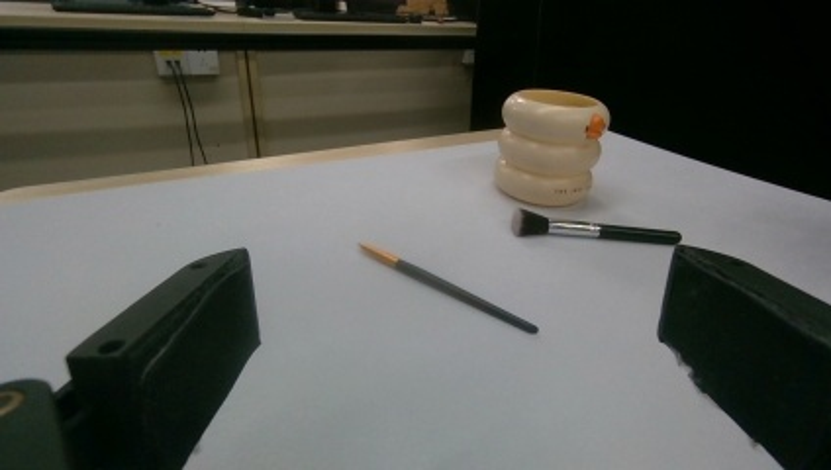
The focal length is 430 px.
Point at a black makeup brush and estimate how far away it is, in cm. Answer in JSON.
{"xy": [592, 230], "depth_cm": 37.4}
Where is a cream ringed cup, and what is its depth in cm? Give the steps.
Location: (551, 147)
Edges: (498, 141), (601, 154)
Span in the image = √((601 − 498)² + (154 − 141)²) = 104 px
Real span ≈ 9.9 cm
Depth = focal length × real span ÷ span in the image = 430 × 9.9 ÷ 104 = 40.9 cm
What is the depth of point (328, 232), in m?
0.361
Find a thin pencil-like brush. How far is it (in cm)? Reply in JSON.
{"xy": [447, 286], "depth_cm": 29.5}
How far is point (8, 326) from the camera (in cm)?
24.4
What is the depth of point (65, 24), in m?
0.859
